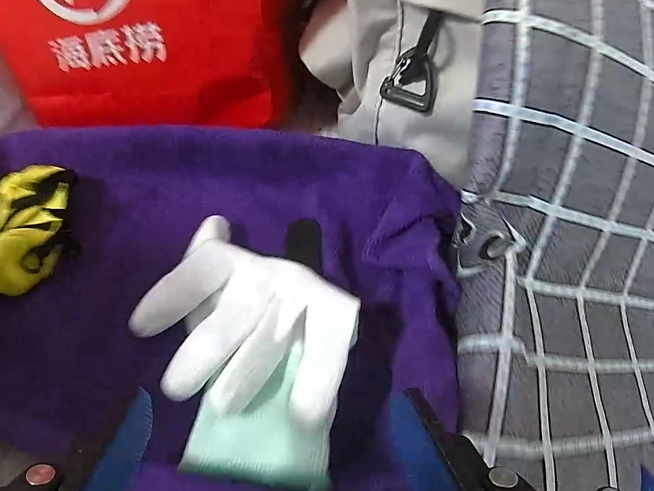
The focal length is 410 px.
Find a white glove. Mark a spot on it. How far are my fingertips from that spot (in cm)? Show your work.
Where the fingertips would meet: pixel (275, 399), depth ≈ 12.9 cm
White glove: pixel (247, 306), depth ≈ 18.7 cm
Ahead = object depth − fingertip depth = 18.7 − 12.9 = 5.8 cm
Right of the fingertips ≈ -1.3 cm
Down from the fingertips ≈ -2.8 cm
Straight-line distance = √(ahead² + right² + down²) = √(5.8² + (-1.3)² + (-2.8)²) = 6.6 cm
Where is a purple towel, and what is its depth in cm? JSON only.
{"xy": [61, 363], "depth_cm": 20.5}
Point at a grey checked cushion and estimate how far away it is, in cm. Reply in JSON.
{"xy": [598, 373], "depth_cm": 16.3}
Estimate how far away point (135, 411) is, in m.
0.095
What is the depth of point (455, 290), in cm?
17.9
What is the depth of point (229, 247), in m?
0.208
